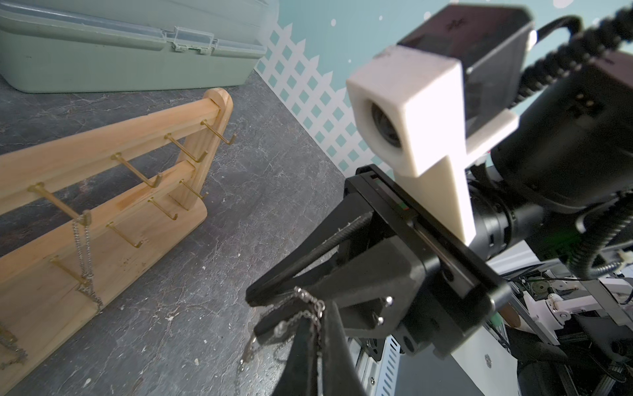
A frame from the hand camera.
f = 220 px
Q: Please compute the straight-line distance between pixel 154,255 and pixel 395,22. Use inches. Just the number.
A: 26.4
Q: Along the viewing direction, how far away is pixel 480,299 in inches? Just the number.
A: 3.9
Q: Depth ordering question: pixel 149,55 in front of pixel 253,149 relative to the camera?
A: yes
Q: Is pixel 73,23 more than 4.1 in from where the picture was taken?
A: yes
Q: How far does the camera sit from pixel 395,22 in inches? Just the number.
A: 21.7
